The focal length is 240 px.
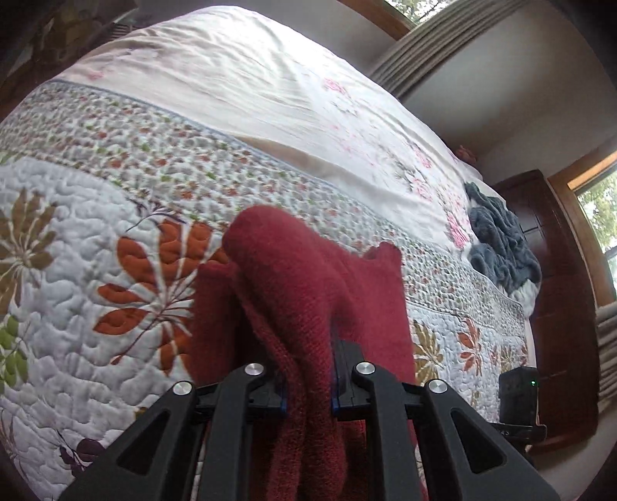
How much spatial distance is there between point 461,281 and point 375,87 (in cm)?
88.1

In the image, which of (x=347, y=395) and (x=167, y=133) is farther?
(x=167, y=133)

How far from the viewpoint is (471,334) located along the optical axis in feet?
1.41

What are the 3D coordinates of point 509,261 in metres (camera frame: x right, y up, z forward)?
(0.887, 0.005, 0.762)

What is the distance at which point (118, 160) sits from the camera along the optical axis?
0.18 m

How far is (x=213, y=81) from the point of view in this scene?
0.33 meters

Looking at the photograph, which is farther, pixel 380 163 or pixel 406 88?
pixel 406 88

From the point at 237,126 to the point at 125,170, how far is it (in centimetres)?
19.4

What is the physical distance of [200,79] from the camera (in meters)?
0.31

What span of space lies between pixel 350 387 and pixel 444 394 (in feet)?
0.11

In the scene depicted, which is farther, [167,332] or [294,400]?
[167,332]

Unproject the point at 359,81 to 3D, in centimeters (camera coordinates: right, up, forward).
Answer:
(21.3, 75.0, 75.6)

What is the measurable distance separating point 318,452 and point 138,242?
21.0 cm

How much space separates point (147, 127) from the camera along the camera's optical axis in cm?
21.5

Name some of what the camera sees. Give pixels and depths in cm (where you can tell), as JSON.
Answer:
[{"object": "pale sheet", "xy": [239, 84], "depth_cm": 36.3}, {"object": "red sweater", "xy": [297, 293]}, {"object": "quilt", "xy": [77, 239]}, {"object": "grey-blue crumpled garment", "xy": [497, 242], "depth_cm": 73.6}, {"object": "dark wooden cabinet", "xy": [559, 308]}]

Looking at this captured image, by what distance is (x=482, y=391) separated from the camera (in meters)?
0.40

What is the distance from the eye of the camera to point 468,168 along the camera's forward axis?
3.664ft

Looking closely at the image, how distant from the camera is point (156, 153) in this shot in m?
0.22
